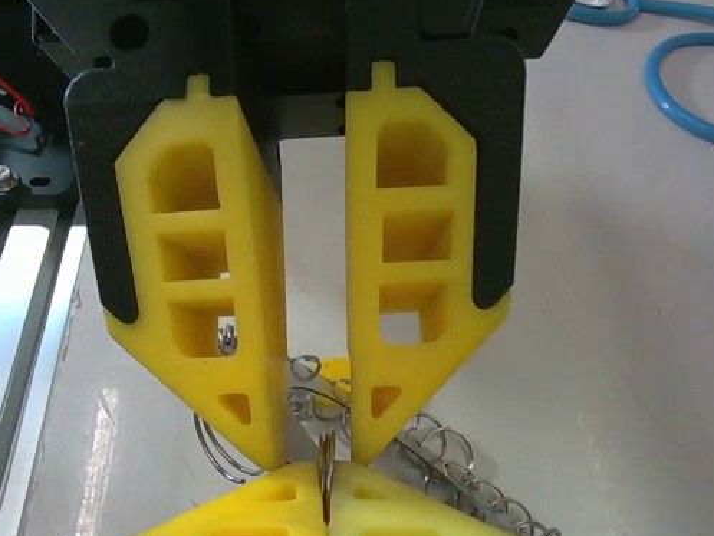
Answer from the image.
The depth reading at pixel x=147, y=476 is 0.212 meters.
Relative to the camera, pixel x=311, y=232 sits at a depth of 0.291 meters.
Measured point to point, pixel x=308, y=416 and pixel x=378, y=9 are 0.179 meters apart.
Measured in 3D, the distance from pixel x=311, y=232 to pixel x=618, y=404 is 0.163 meters.
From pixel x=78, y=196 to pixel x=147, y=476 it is 0.156 meters.
